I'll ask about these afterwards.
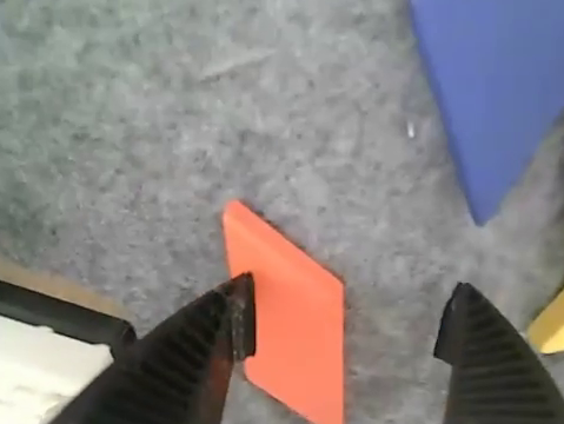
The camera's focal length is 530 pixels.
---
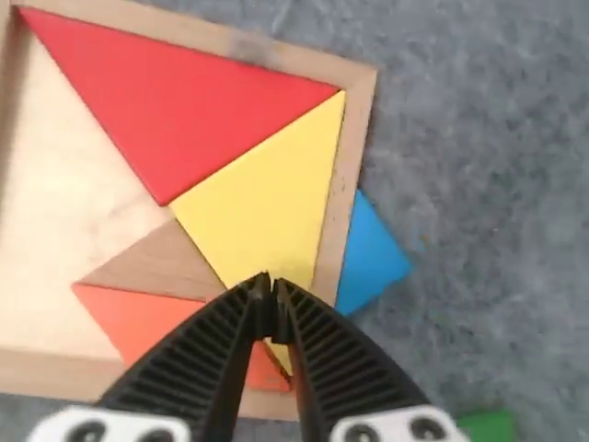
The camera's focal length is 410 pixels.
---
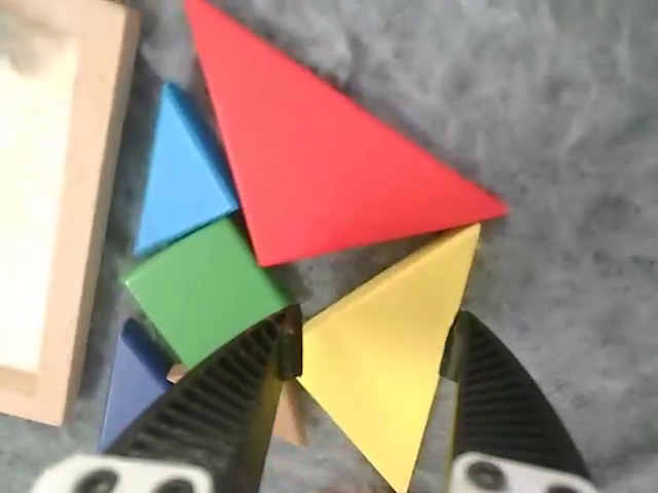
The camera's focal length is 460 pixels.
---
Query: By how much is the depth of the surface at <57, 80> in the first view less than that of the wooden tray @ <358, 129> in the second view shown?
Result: 3.1 cm
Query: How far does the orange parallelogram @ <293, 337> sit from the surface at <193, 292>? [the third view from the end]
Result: 2.7 cm
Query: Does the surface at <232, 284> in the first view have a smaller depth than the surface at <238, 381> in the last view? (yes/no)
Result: no
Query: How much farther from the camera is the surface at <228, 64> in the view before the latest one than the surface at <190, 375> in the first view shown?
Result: 3.6 cm
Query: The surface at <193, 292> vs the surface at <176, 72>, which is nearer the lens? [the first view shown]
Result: the surface at <176, 72>
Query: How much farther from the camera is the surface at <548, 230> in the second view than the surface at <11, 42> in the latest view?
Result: 4.6 cm
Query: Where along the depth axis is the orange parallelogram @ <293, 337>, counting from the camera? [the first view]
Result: 12.8 cm
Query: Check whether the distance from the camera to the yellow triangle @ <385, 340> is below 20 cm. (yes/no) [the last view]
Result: yes
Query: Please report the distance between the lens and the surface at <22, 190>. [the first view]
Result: 12.2 cm
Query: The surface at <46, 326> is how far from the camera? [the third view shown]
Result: 13.0 cm
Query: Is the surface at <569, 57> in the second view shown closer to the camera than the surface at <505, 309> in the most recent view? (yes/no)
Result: no
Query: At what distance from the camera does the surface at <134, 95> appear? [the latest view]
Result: 11.8 cm
